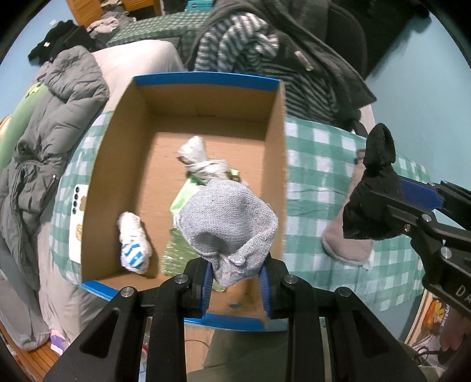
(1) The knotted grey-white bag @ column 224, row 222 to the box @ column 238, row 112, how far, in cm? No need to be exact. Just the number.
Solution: 26
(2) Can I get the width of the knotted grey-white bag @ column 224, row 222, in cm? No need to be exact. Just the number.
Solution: 5
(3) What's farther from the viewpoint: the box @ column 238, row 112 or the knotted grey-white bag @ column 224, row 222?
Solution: box
